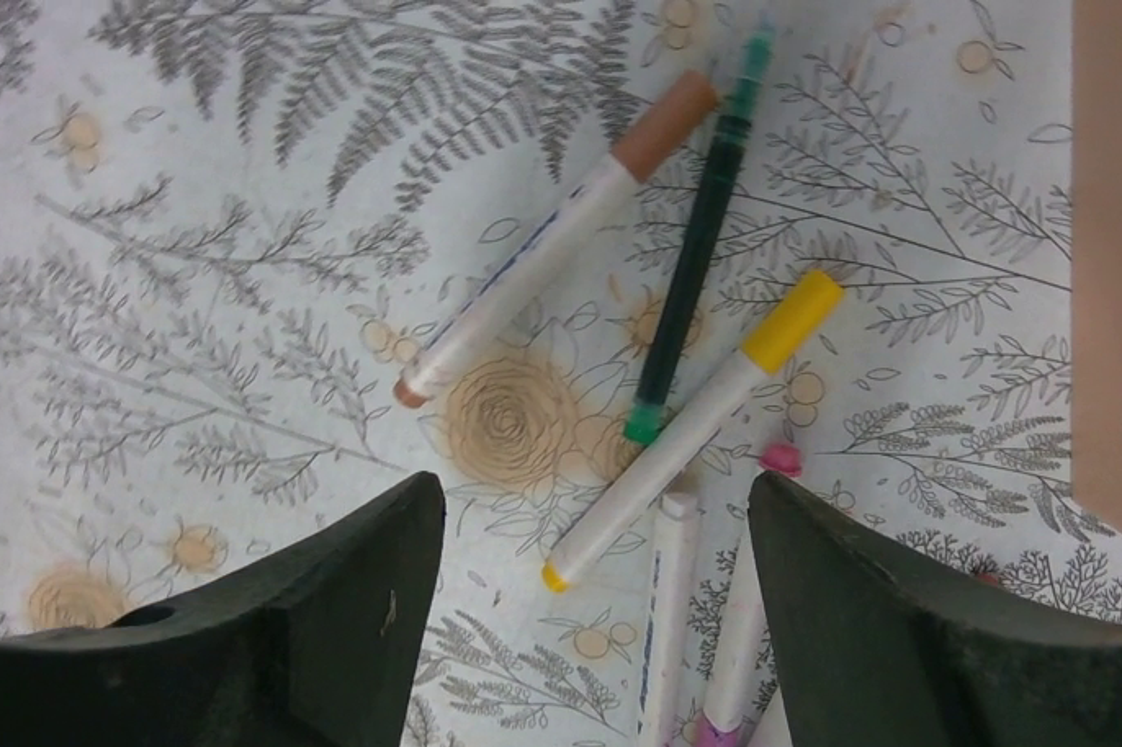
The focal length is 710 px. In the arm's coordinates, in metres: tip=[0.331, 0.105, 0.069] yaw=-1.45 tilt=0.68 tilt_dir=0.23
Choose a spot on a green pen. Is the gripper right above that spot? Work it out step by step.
Green pen: at (733, 123)
Going straight down, the gripper lands at: (617, 417)
Error right in the image ≈ 0.032 m
Error up in the image ≈ 0.082 m
Image right, in the arm's axes = (cos(yaw), sin(yaw)) = (cos(-1.45), sin(-1.45)) = (0.121, -0.993)
Image up, in the arm's axes = (-sin(yaw), cos(yaw)) = (0.993, 0.121)
Move = error right * image right + error up * image up = 0.032 * (0.121, -0.993) + 0.082 * (0.993, 0.121) = (0.085, -0.022) m
Goal = tip + move = (0.331, 0.105) + (0.085, -0.022) = (0.416, 0.083) m
Distance to move = sqrt(0.085^2 + (-0.022)^2) = 0.088 m
Lined up (within 0.02 m)? 0.088 >= 0.02, so no
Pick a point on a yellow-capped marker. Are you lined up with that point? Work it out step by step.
Yellow-capped marker: at (810, 301)
Going straight down, the gripper lands at: (617, 417)
Error right in the image ≈ 0.054 m
Error up in the image ≈ 0.035 m
Image right, in the arm's axes = (cos(yaw), sin(yaw)) = (cos(-1.45), sin(-1.45)) = (0.121, -0.993)
Image up, in the arm's axes = (-sin(yaw), cos(yaw)) = (0.993, 0.121)
Move = error right * image right + error up * image up = 0.054 * (0.121, -0.993) + 0.035 * (0.993, 0.121) = (0.041, -0.049) m
Goal = tip + move = (0.331, 0.105) + (0.041, -0.049) = (0.372, 0.056) m
Distance to move = sqrt(0.041^2 + (-0.049)^2) = 0.064 m
Lined up (within 0.02 m)? 0.064 >= 0.02, so no
